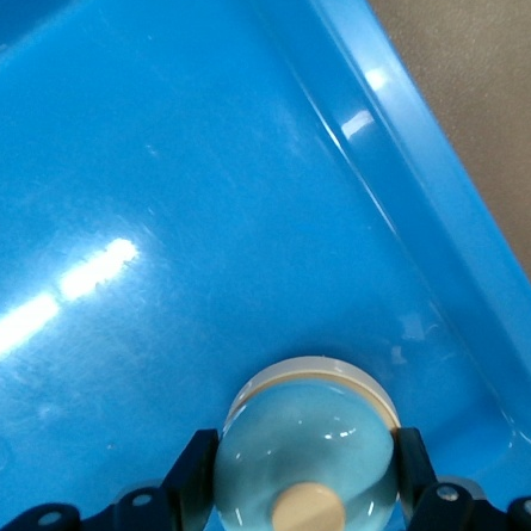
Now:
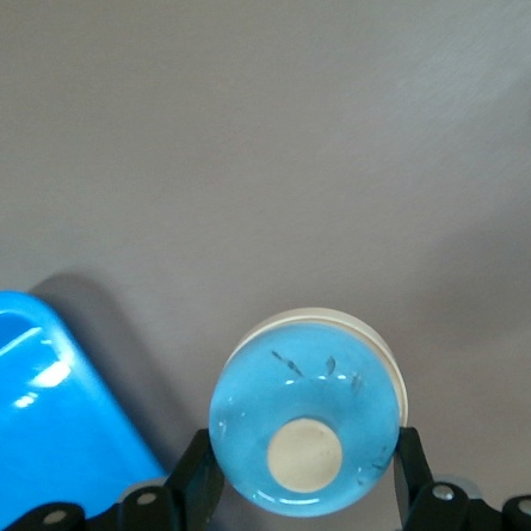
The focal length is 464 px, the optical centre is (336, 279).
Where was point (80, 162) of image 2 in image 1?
out of view
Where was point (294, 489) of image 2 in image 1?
moved
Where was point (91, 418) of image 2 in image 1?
[281, 137]
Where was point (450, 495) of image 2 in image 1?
on the gripper
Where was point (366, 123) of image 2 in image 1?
out of view
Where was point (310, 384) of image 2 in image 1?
moved
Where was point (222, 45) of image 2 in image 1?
out of view
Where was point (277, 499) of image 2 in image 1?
moved
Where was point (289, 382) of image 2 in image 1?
moved
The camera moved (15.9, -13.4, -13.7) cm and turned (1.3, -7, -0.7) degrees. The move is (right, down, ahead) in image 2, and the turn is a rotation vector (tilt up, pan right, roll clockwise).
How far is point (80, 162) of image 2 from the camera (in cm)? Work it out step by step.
In image 1: out of view, so can't triangulate
Estimated depth ≈ 27.7 cm
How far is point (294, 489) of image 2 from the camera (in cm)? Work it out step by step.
In image 1: it moved, so can't triangulate
Estimated depth ≈ 12.3 cm
